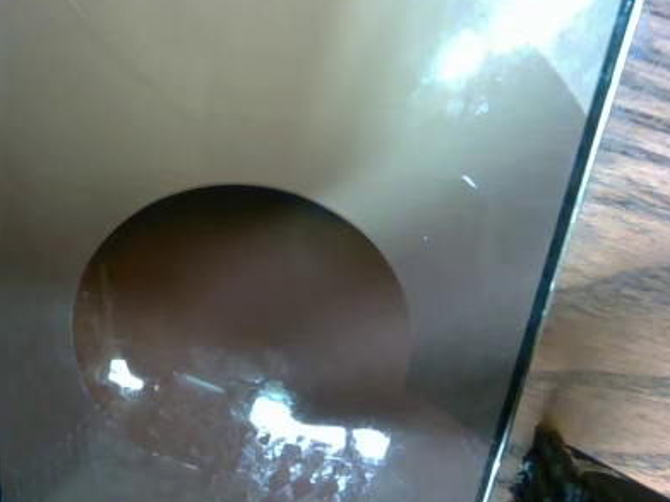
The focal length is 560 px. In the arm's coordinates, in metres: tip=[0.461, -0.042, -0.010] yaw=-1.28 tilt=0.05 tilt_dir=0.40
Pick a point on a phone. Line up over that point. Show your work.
Phone: at (259, 149)
Where the gripper would land: (264, 468)
Gap right in the image ≈ -0.001 m
Gap up in the image ≈ 0.055 m
Image right, in the arm's axes = (cos(yaw), sin(yaw)) = (cos(-1.28), sin(-1.28)) = (0.287, -0.958)
Image up, in the arm's axes = (-sin(yaw), cos(yaw)) = (0.958, 0.287)
Move = gap right · image right + gap up · image up = -0.001 · (0.287, -0.958) + 0.055 · (0.958, 0.287) = (0.052, 0.017) m
Goal = tip + move = (0.461, -0.042) + (0.052, 0.017) = (0.513, -0.025) m
Distance to move = √(0.052² + 0.017²) = 0.055 m
Already lined up (within 0.02 m)? 0.055 ≥ 0.02, so no
